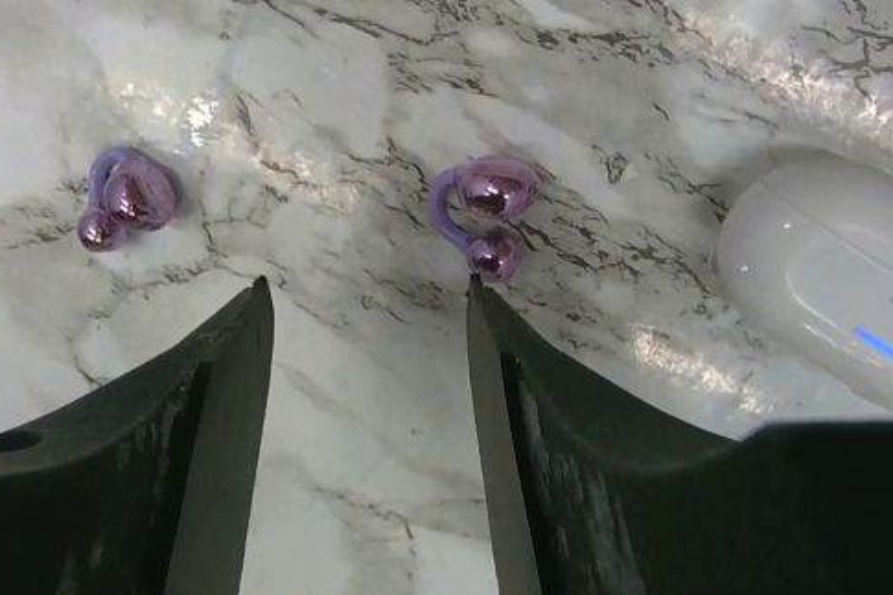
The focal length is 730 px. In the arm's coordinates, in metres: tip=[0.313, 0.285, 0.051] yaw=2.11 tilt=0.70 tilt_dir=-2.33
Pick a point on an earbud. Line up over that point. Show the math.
Earbud: pixel (131, 192)
Where the gripper would land: (404, 260)
Offset right in the picture ≈ -0.066 m
Offset up in the picture ≈ 0.018 m
Picture right, in the arm's axes = (cos(yaw), sin(yaw)) = (cos(2.11), sin(2.11)) = (-0.513, 0.858)
Picture up, in the arm's axes = (-sin(yaw), cos(yaw)) = (-0.858, -0.513)
Move = offset right × picture right + offset up × picture up = -0.066 × (-0.513, 0.858) + 0.018 × (-0.858, -0.513) = (0.018, -0.066) m
Target = tip + move = (0.313, 0.285) + (0.018, -0.066) = (0.331, 0.219) m
Distance to move = √(0.018² + (-0.066)²) = 0.068 m
Already lined up (within 0.02 m)? 0.068 ≥ 0.02, so no
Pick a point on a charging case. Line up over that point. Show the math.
Charging case: pixel (836, 256)
Where the gripper would land: (404, 260)
Offset right in the picture ≈ 0.091 m
Offset up in the picture ≈ 0.012 m
Picture right, in the arm's axes = (cos(yaw), sin(yaw)) = (cos(2.11), sin(2.11)) = (-0.513, 0.858)
Picture up, in the arm's axes = (-sin(yaw), cos(yaw)) = (-0.858, -0.513)
Move = offset right × picture right + offset up × picture up = 0.091 × (-0.513, 0.858) + 0.012 × (-0.858, -0.513) = (-0.057, 0.072) m
Target = tip + move = (0.313, 0.285) + (-0.057, 0.072) = (0.256, 0.357) m
Distance to move = √((-0.057)² + 0.072²) = 0.092 m
Already lined up (within 0.02 m)? 0.092 ≥ 0.02, so no
